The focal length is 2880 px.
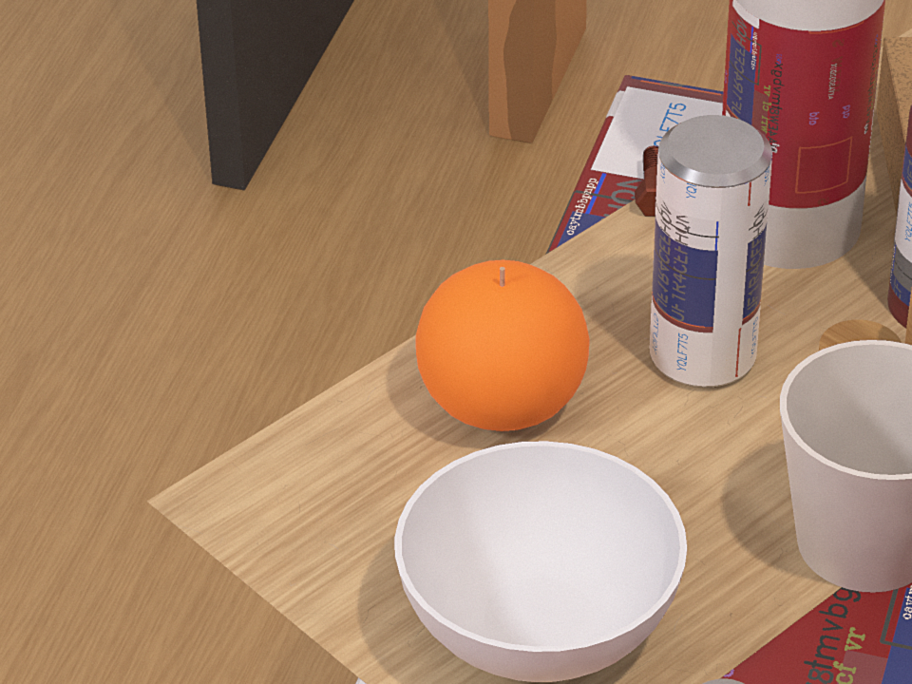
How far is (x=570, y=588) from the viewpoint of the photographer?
51.66 inches

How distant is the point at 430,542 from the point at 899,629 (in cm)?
21.4

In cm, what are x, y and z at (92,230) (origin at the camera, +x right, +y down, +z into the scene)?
(-36.5, -11.2, 289.6)

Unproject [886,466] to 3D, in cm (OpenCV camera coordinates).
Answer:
(20.1, 5.8, 134.6)

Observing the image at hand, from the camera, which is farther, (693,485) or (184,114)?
(184,114)

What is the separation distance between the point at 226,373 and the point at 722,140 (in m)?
1.435

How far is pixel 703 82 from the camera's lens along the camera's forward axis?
3.068m

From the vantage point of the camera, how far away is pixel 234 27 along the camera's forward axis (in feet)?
9.198

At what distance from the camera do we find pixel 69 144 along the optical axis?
3000mm

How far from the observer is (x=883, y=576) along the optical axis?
130.4 cm

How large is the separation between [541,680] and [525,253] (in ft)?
5.355

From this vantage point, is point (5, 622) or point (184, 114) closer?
point (5, 622)

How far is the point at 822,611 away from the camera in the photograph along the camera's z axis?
1.306 m

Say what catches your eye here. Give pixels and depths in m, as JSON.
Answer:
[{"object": "bowl", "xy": [541, 559], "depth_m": 1.324}]

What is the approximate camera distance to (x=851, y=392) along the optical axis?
4.348ft

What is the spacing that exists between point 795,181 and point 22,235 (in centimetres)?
156.8

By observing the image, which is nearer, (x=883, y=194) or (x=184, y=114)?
(x=883, y=194)

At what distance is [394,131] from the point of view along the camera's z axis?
3.010 metres
